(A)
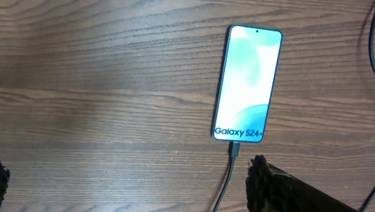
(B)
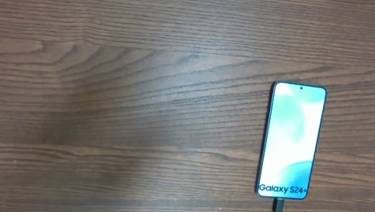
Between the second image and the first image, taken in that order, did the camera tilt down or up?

down

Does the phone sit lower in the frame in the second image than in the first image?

yes

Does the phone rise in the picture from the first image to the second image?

no

